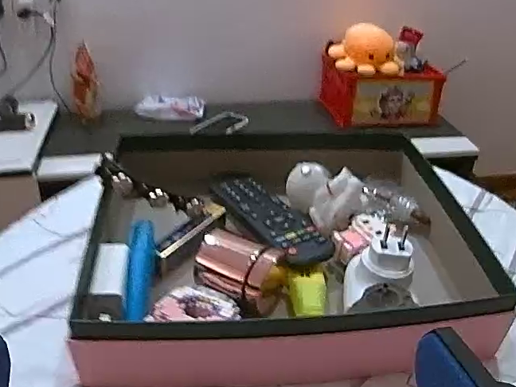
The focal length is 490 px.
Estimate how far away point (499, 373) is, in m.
0.27
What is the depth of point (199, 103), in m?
1.39
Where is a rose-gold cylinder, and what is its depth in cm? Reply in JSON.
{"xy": [240, 268], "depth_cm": 31.7}
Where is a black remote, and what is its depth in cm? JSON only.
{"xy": [279, 224], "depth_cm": 38.0}
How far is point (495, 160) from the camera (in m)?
1.70
